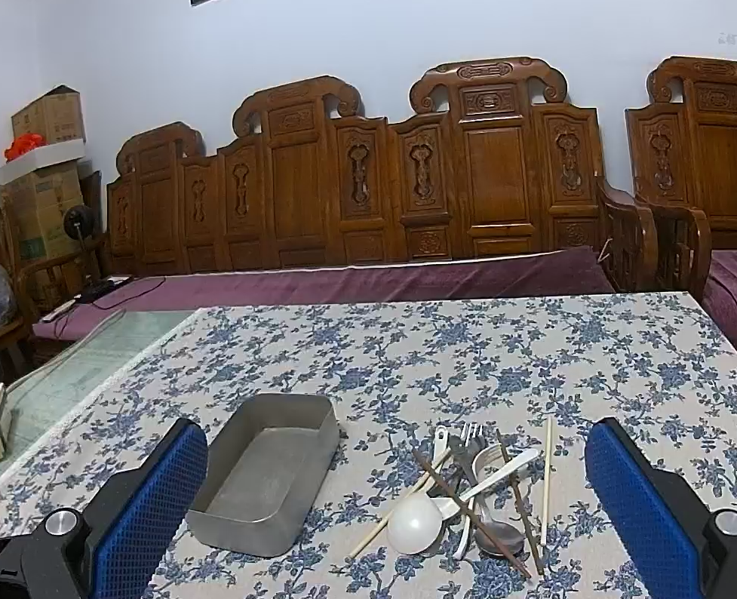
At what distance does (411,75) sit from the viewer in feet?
4.811

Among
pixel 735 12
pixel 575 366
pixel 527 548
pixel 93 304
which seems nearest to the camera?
pixel 527 548

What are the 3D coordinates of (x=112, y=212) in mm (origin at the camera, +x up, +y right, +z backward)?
(414, -1241, -1978)

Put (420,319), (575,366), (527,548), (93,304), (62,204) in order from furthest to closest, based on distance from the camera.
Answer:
(62,204), (93,304), (420,319), (575,366), (527,548)

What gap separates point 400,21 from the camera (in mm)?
1404

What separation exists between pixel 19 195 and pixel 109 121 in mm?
575

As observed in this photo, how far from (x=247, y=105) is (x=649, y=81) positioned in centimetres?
147.0

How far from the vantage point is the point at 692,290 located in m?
0.825

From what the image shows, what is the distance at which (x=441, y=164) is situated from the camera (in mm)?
1485

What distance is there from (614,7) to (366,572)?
1.663m

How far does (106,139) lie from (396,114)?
147.6 cm

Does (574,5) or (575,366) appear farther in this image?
(574,5)

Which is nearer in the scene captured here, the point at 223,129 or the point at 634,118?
the point at 634,118

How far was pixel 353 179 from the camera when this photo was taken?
5.202 feet

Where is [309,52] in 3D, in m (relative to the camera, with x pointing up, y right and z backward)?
(0.908, -0.228, -1.536)

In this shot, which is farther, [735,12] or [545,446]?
[735,12]

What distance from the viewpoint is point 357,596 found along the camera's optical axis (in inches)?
13.41

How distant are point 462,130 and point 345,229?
52.9 centimetres

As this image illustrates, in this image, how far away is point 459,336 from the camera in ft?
2.497

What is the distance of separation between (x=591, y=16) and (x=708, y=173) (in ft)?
2.138

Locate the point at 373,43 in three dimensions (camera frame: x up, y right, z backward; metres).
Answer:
(0.899, 0.007, -1.459)

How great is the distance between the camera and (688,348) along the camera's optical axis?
22.94 inches

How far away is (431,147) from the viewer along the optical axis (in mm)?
1487
